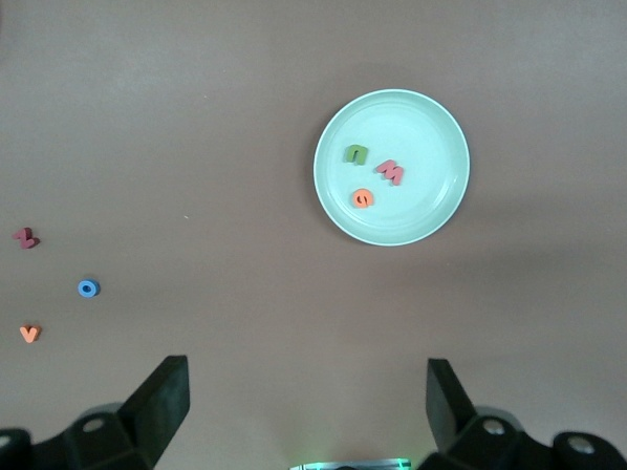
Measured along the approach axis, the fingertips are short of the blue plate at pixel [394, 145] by 377 millimetres.
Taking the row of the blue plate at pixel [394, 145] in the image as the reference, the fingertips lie below it.
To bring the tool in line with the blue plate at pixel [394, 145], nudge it right.
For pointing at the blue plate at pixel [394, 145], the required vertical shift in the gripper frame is up.
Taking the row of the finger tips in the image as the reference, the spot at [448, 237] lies above it.
